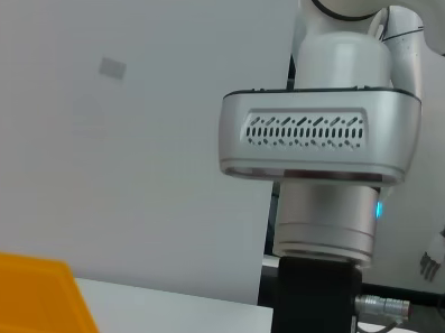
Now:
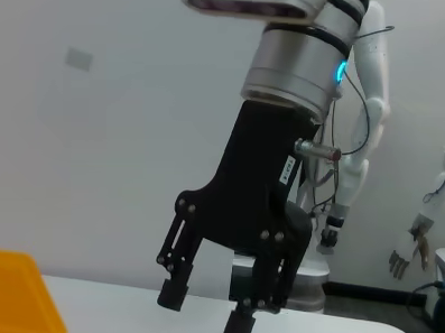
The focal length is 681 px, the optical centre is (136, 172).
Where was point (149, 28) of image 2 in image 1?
[180, 38]
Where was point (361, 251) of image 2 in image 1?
[391, 252]
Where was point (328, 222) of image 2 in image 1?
hidden
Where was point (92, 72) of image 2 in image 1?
[124, 81]
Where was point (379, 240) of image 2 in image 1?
[410, 241]
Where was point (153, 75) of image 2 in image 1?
[183, 84]
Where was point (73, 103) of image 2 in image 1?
[105, 111]
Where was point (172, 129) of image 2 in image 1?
[202, 137]
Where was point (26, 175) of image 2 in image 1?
[59, 181]
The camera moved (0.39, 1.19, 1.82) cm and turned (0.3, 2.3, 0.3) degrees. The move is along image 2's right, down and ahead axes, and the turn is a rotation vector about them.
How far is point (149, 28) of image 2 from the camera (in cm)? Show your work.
In image 1: (180, 38)
Lens distortion: small
Corrected for the turn = (180, 38) rotated by (-0.3, -2.3, -0.3) degrees = (152, 42)
Shift in y = 42 - 28 = 14 px
Pixels from centre = 42 - 172 = -130 px
Depth = (focal length * move down - pixels from centre * move ahead) / shift = (681 * 1.19 - (-130) * 1.82) / 14 = (810.39 - (-236.6)) / 14 = 1046.99 / 14 = 74.8 cm
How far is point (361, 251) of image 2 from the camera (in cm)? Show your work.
In image 1: (391, 252)
Lens distortion: small
Corrected for the turn = (391, 252) rotated by (-0.3, -2.3, -0.3) degrees = (361, 253)
Shift in y = 253 - 251 = 2 px, too small to triangulate
Depth by eye ~ 287.6 cm
